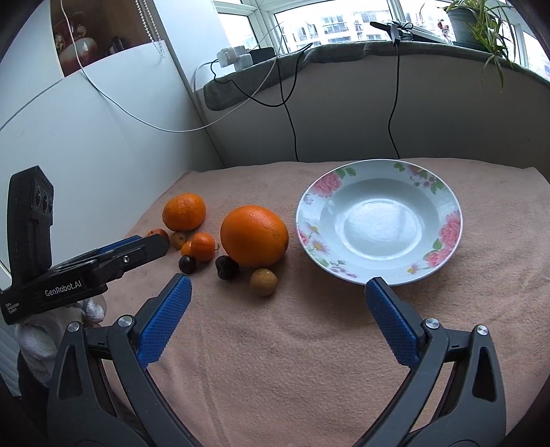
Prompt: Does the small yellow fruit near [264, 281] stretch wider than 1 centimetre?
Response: Yes

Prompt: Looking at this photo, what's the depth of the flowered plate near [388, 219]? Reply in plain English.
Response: The distance from the camera to the flowered plate near [388, 219] is 21.2 centimetres.

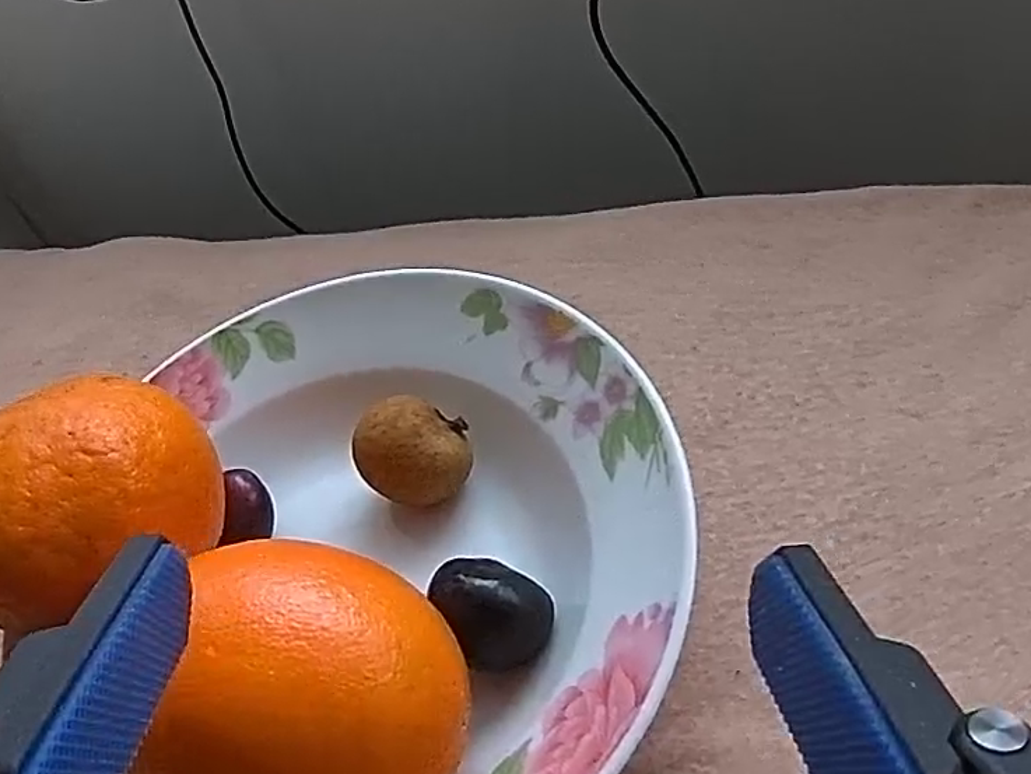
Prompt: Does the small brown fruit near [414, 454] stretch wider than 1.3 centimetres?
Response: Yes

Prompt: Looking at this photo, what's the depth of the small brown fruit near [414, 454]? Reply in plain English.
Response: The distance from the camera to the small brown fruit near [414, 454] is 20.7 centimetres.

